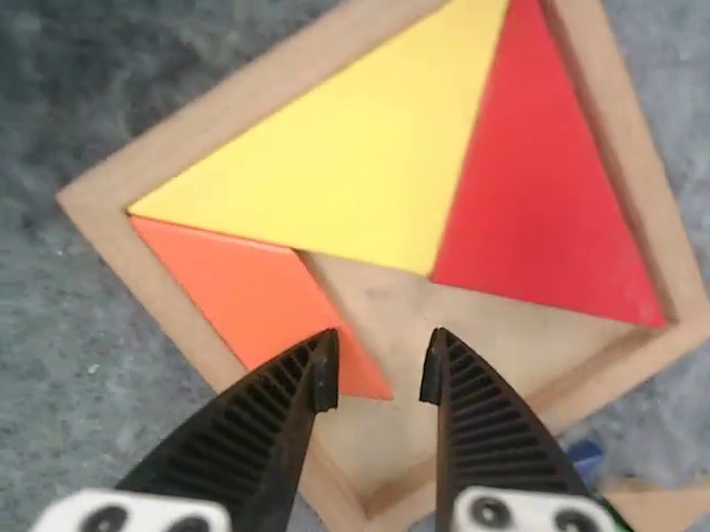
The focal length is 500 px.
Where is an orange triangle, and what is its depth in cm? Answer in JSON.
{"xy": [256, 293], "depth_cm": 11.6}
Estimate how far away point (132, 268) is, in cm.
11.0
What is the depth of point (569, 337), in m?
0.142
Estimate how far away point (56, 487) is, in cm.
13.0
